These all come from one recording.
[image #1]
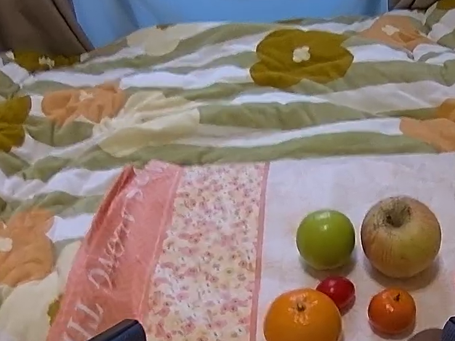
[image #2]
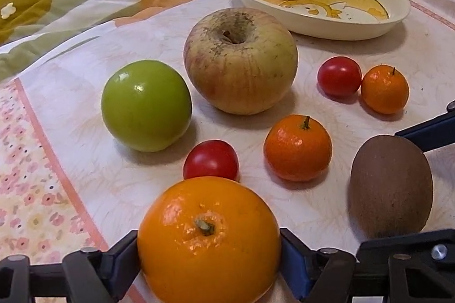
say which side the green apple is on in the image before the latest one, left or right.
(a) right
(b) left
a
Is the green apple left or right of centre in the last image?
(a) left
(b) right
a
